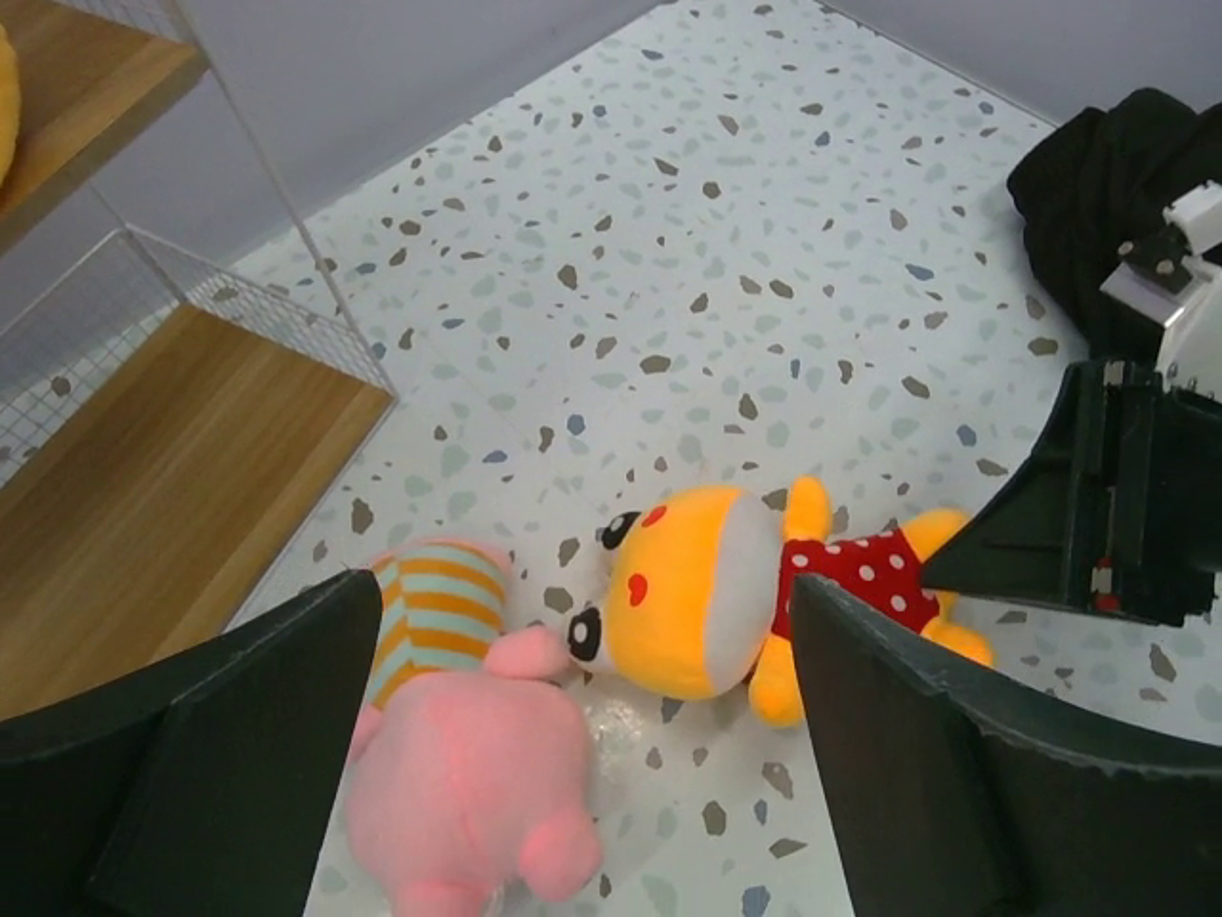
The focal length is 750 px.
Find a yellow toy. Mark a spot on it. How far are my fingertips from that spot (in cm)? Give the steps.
Where the fingertips would meet: pixel (581, 587), depth ≈ 14.8 cm
Yellow toy: pixel (690, 621), depth ≈ 34.2 cm
Forward = object depth - fingertip depth = 34.2 - 14.8 = 19.4 cm
Right of the fingertips ≈ 3.9 cm
Down from the fingertips ≈ 4.8 cm
Distance = sqrt(forward^2 + right^2 + down^2) = sqrt(19.4^2 + 3.9^2 + 4.8^2) = 20.4 cm
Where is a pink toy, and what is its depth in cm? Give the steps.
Pixel: (472, 765)
Edges: (348, 799), (590, 756)
Span in the image = sqrt((590 - 348)^2 + (799 - 756)^2) = 246 px
Actual span ≈ 11.1 cm
Depth = focal length * actual span / span in the image = 750 * 11.1 / 246 = 33.8 cm
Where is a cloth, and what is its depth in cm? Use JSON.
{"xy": [1093, 190], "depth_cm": 48.8}
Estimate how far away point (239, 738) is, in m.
0.09
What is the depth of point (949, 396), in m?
0.49
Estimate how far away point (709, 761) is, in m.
0.39
